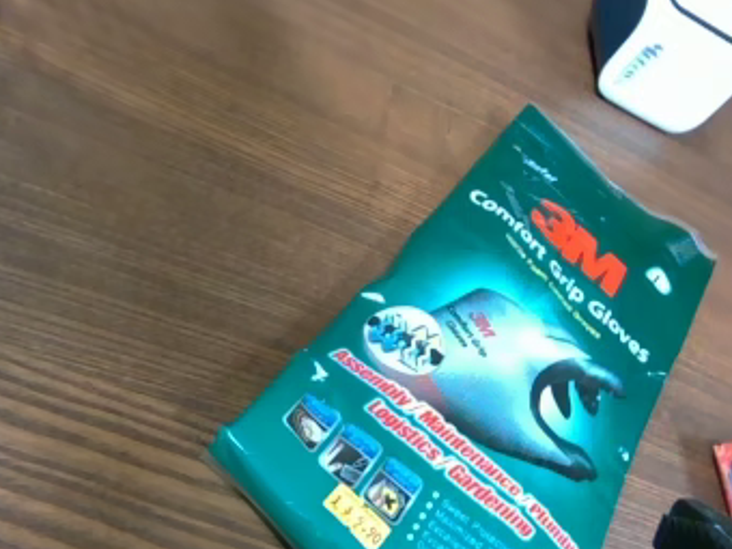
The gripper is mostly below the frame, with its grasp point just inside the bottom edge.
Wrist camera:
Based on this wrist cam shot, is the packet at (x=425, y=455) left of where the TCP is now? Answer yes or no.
No
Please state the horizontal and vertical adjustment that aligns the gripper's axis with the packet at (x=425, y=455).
Aligning the claw with the packet at (x=425, y=455) in gripper coordinates takes 1.7 in right and 3.1 in down.
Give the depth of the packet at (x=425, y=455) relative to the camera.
The camera is 9.2 in from the packet at (x=425, y=455).
